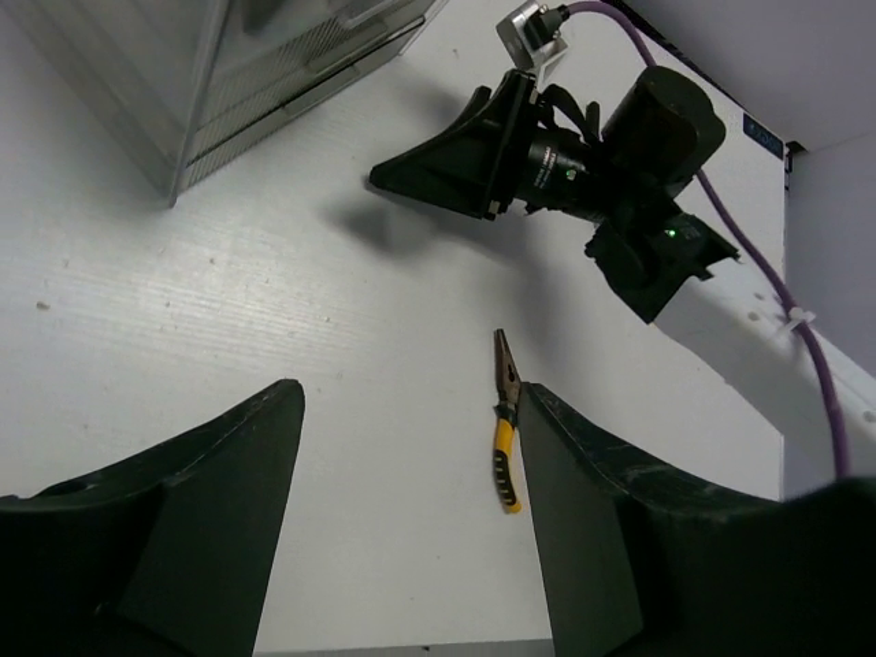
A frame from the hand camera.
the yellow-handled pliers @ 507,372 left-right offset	0.077 meters right.
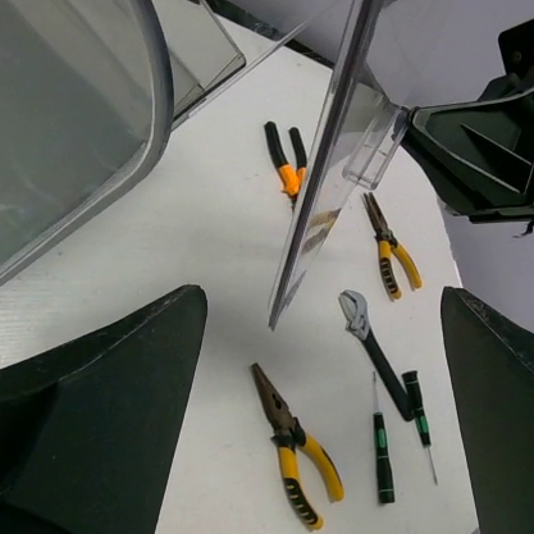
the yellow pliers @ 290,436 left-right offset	0.042 meters left.
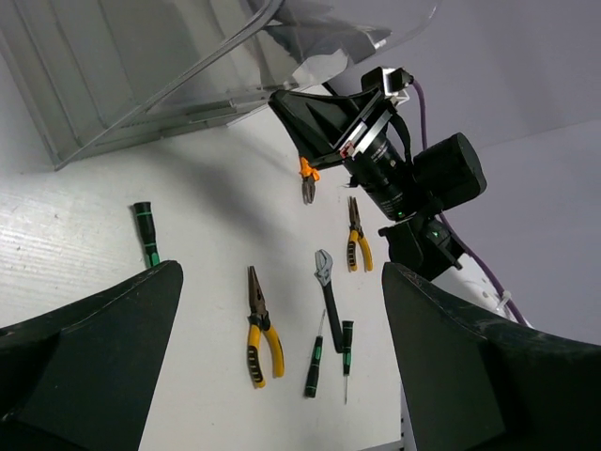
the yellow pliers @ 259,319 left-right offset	0.043 meters left.
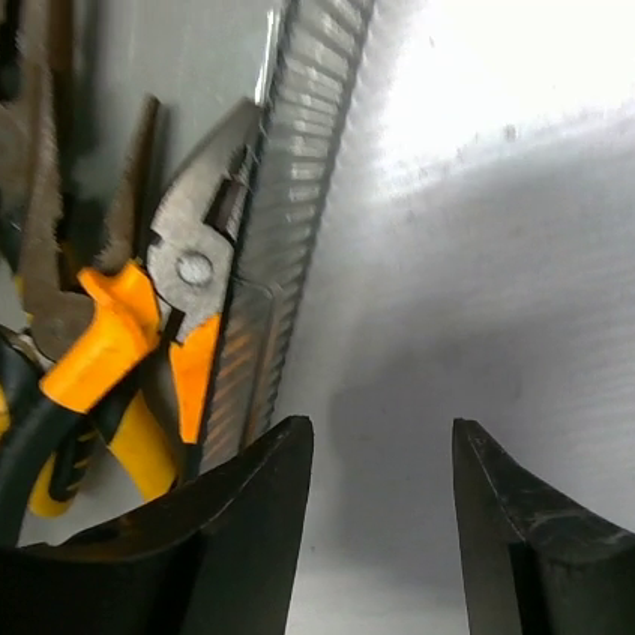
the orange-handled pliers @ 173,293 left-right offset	0.050 meters left.
